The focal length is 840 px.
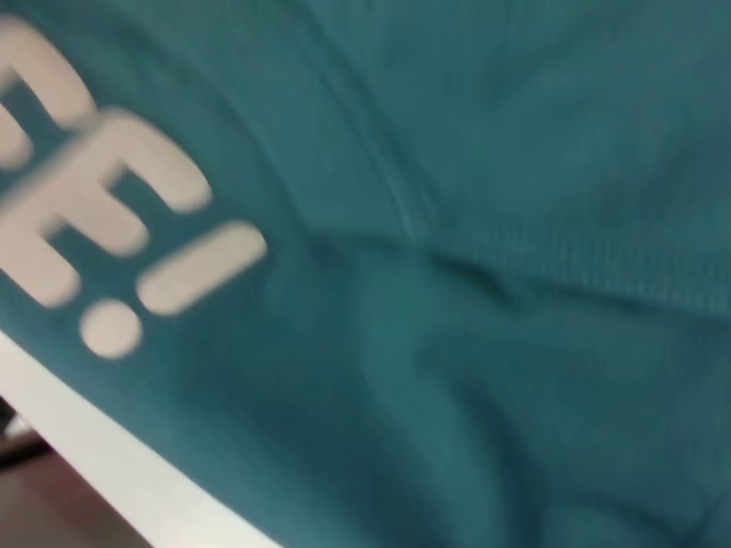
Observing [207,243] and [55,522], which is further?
[55,522]

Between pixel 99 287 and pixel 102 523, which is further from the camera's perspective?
pixel 102 523

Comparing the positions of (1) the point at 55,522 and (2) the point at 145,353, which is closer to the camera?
(2) the point at 145,353

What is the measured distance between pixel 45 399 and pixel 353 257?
0.108 meters

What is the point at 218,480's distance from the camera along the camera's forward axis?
23.5 cm

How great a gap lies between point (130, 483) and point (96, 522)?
0.413 metres

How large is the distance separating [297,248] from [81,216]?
0.066 metres

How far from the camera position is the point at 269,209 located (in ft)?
0.785

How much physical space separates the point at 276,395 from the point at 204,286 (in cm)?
3.7

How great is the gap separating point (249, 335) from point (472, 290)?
0.063 m

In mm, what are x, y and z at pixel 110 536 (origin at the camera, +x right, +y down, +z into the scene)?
(-186, 192, 630)

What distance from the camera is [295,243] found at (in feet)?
0.778

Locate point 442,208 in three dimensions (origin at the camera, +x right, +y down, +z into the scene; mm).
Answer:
(21, -18, 224)

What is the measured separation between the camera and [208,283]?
239mm

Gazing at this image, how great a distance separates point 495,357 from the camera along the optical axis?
0.226 metres

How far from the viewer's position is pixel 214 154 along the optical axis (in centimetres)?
24.3

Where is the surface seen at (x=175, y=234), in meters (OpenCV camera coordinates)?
(-0.054, -0.011, 0.243)

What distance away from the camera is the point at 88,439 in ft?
0.853

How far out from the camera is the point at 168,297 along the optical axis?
24.1 centimetres

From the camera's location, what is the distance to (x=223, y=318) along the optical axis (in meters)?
0.238
